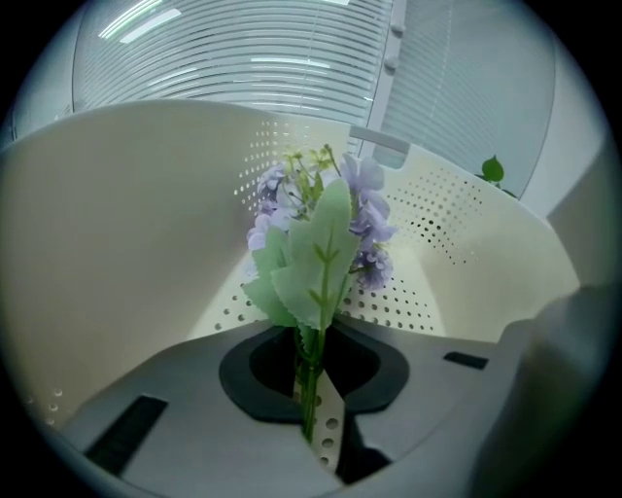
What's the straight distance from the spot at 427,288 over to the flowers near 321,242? 16.5 cm
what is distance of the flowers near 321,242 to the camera 8.2 cm
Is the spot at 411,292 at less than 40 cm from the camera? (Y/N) Y
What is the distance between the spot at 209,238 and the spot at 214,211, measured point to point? 2.1 cm
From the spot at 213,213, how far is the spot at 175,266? 4.4 cm
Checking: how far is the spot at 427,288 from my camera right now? 15.1 cm
